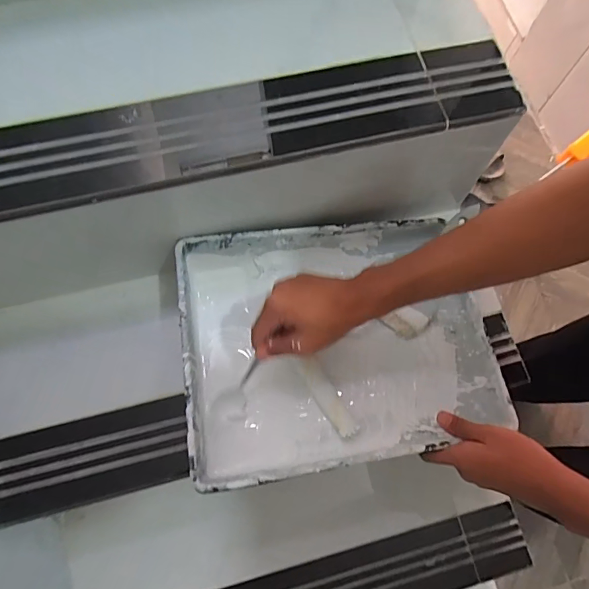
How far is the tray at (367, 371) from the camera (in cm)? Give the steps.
Opposite edges: (186, 388), (494, 341)
True size ≈ 37.3 cm
Size in the image = √((494 − 186)² + (388 − 341)²) = 312 px
Focal length ≈ 420 px
Distance from the camera = focal length × true size ÷ size in the image = 420 × 37.3 ÷ 312 = 50.2 cm
